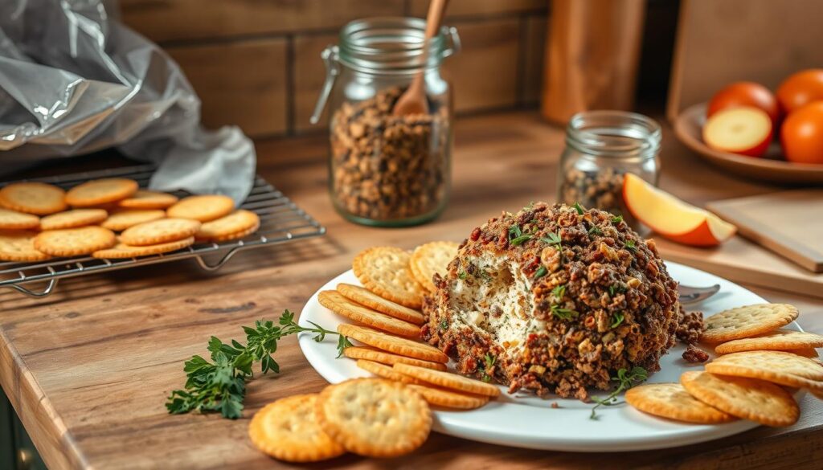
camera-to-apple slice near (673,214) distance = 36 inches
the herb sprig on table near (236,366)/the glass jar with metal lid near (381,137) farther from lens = The glass jar with metal lid
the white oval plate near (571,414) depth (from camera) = 27 inches
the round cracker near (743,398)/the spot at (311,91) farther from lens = The spot at (311,91)
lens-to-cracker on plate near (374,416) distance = 26 inches
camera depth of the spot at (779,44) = 47 inches
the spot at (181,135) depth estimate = 40 inches
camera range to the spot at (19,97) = 36 inches
